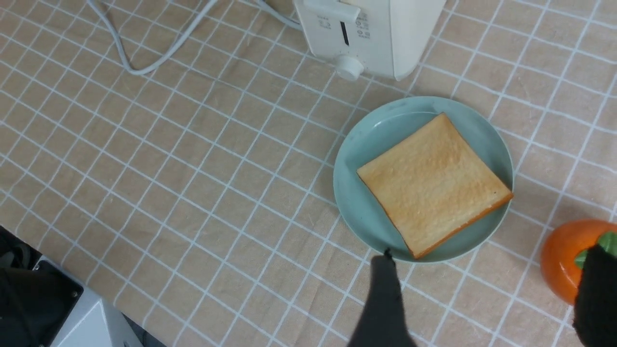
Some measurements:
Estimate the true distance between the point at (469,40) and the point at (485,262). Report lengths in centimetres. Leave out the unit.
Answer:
26.4
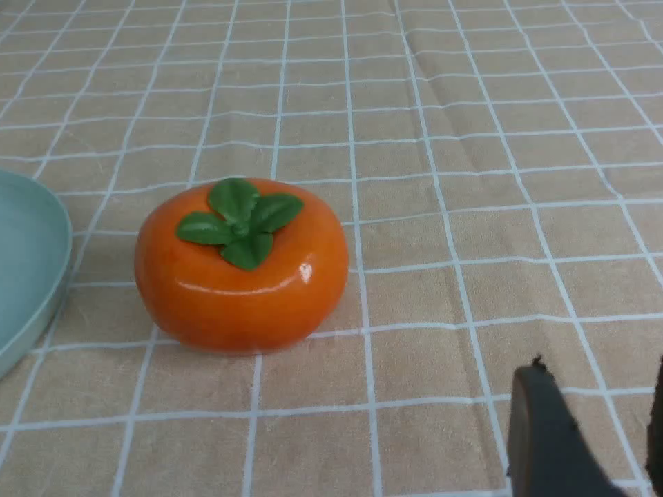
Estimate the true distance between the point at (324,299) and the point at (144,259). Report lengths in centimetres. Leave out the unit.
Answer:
7.3
